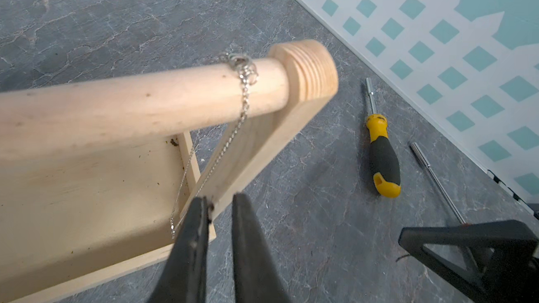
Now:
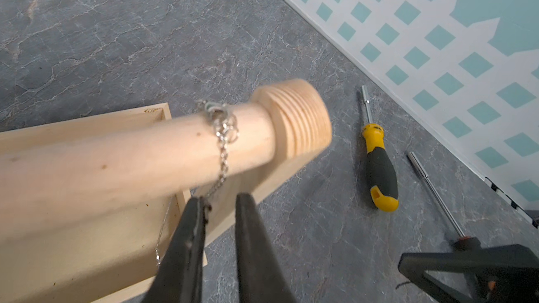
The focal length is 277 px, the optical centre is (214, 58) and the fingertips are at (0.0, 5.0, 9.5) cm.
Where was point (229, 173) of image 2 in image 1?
[250, 112]
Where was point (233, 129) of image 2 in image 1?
[253, 73]
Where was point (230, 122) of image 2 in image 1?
[250, 68]
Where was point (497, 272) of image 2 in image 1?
[493, 244]
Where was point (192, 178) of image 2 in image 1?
[219, 112]
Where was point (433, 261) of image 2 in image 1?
[431, 235]
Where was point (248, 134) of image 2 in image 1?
[266, 80]
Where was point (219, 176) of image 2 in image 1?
[241, 114]
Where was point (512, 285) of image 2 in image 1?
[506, 256]
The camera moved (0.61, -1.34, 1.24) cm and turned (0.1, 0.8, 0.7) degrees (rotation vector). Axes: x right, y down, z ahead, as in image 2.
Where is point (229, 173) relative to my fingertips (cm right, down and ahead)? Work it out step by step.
In image 1: (250, 112)
Lens distortion: small
Without the rotation = (250, 112) rotated by (-0.1, -0.8, -0.7) degrees = (247, 112)
Disparity in y = 112 - 173 = -61 px
Pixels from centre = 112 - 58 = 54 px
Depth = (focal length · move down - pixels from centre · move ahead) / disparity = (277 · (-1.34) - 54 · 1.24) / (-61) = (-371.18 - 66.96) / (-61) = -438.14 / (-61) = 7.2 cm
Right of the camera ≈ 0.4 cm
Down from the camera ≈ 2.8 cm
From the fingertips = (right, down, depth) - fingertips = (0.4, 2.8, 7.2) - (0.0, 5.0, 9.5) = (0.4, -2.2, -2.3) cm
Between the fingers? no
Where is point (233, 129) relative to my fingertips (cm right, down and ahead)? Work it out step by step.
In image 1: (253, 73)
Lens distortion: small
Without the rotation = (253, 73) rotated by (-0.1, -0.8, -0.7) degrees = (249, 73)
Disparity in y = 73 - 129 = -56 px
Pixels from centre = 73 - 58 = 15 px
Depth = (focal length · move down - pixels from centre · move ahead) / disparity = (277 · (-1.34) - 15 · 1.24) / (-56) = (-371.18 - 18.6) / (-56) = -389.78 / (-56) = 7.0 cm
Right of the camera = (x - centre x) · depth / focal length = (233 - 214) · 7.0 / 277 = 0.5 cm
Down from the camera = (y - centre y) · depth / focal length = (129 - 58) · 7.0 / 277 = 1.8 cm
From the fingertips = (right, down, depth) - fingertips = (0.5, 1.8, 7.0) - (0.0, 5.0, 9.5) = (0.5, -3.2, -2.5) cm
Between the fingers? no
